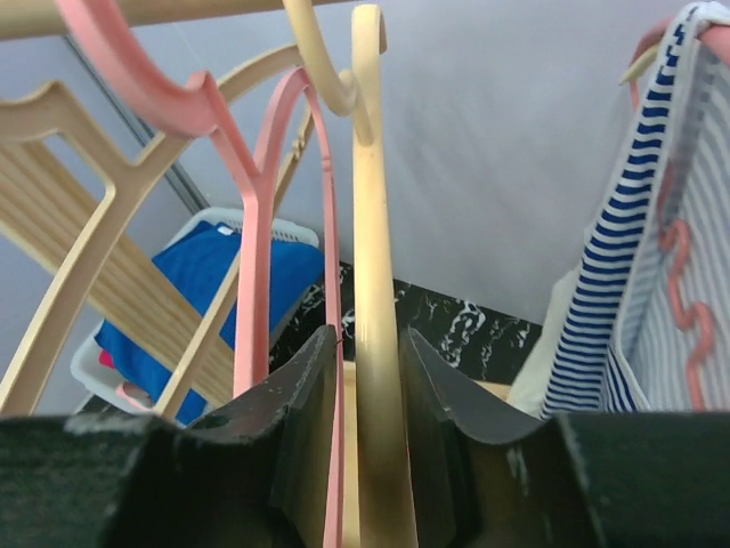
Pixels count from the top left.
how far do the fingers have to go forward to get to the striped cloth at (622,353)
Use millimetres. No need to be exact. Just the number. 53
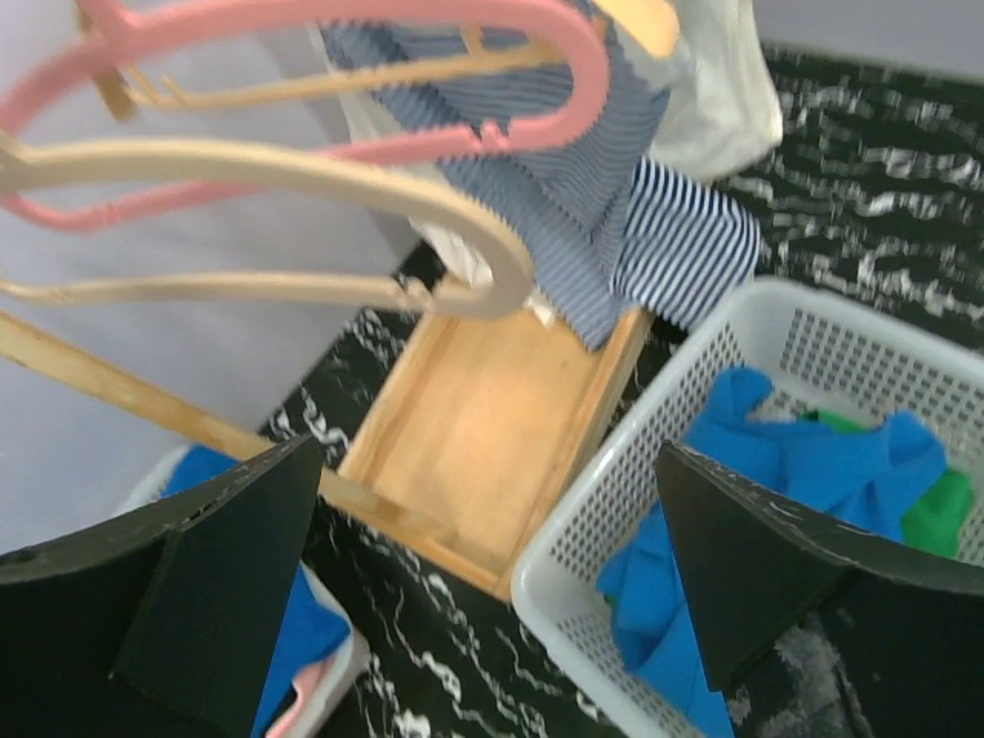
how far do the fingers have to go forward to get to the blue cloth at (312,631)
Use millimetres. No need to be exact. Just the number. 76
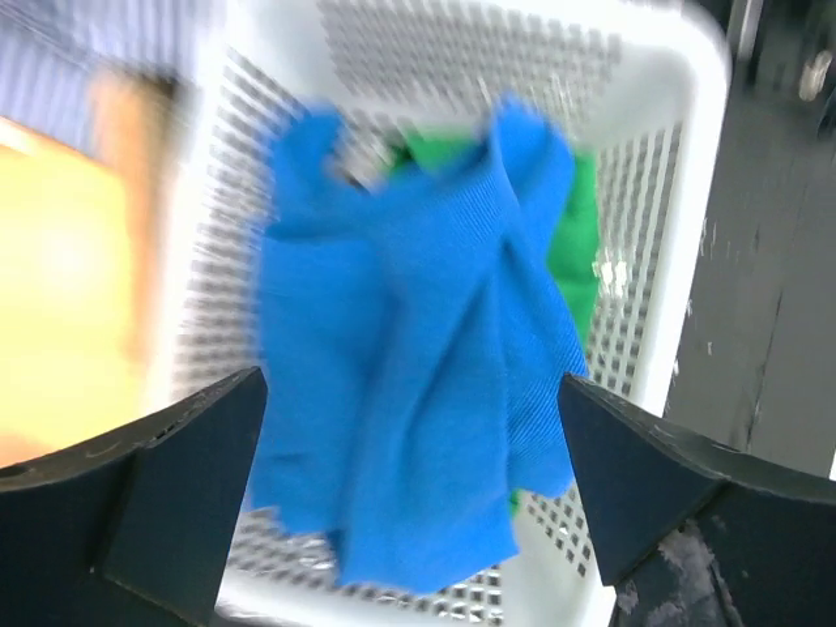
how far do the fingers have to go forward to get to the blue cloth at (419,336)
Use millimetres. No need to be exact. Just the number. 45
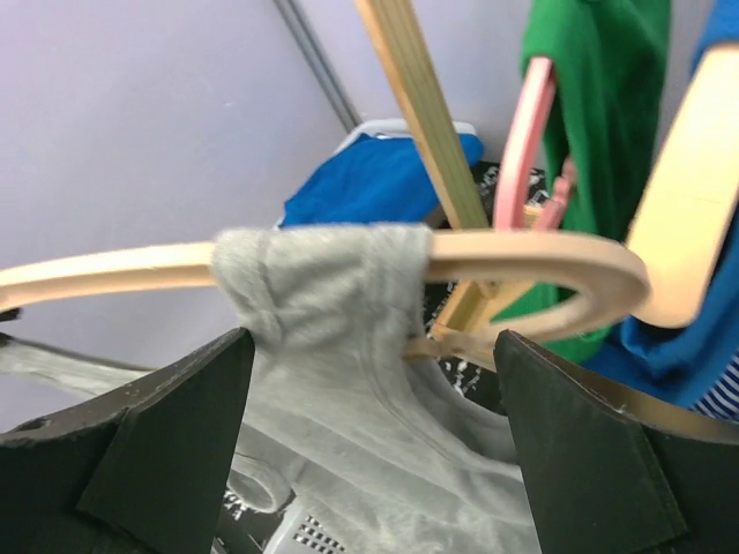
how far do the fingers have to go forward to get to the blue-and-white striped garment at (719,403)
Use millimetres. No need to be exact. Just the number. 96
